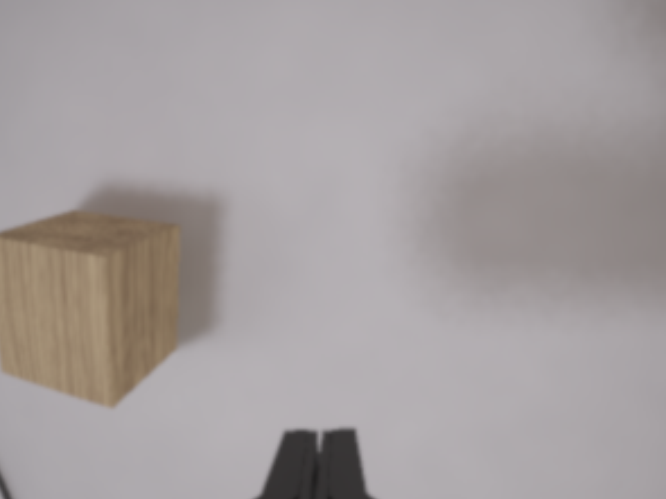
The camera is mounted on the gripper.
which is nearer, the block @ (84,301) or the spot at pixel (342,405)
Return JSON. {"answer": "block @ (84,301)"}
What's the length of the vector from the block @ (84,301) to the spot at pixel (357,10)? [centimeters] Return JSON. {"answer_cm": 14.8}
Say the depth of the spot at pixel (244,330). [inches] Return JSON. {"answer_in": 9.0}
